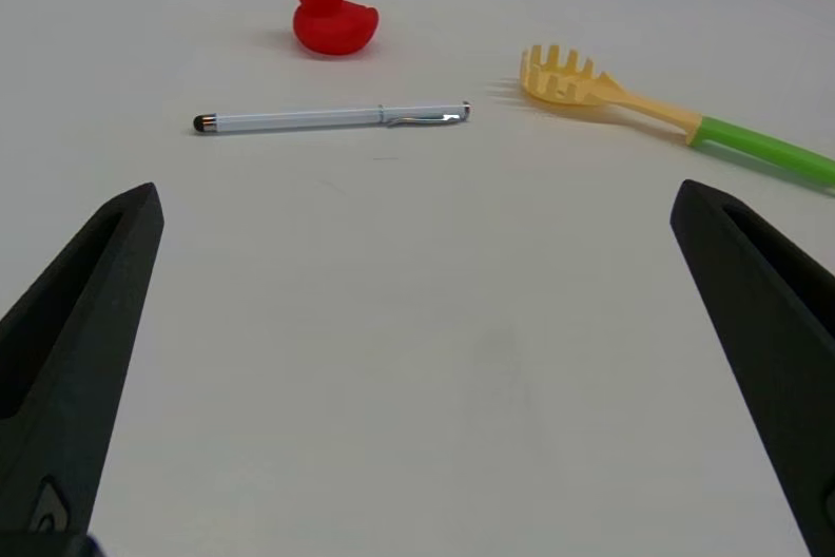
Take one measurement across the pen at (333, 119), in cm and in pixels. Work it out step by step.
Actual size ≈ 14.0 cm
Endpoints: (193, 125), (469, 114)
Apparent size = sqrt((469 - 193)^2 + (125 - 114)^2) = 276 px
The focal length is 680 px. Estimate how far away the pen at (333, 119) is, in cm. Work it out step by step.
Depth = focal length * actual size / apparent size = 680 * 14.0 / 276 = 34.5 cm
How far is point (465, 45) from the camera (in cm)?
42.4
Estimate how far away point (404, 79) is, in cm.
38.5
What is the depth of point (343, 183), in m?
0.309
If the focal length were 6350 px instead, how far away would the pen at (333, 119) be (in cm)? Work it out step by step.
Depth = focal length * actual size / apparent size = 6350 * 14.0 / 276 = 322.1 cm
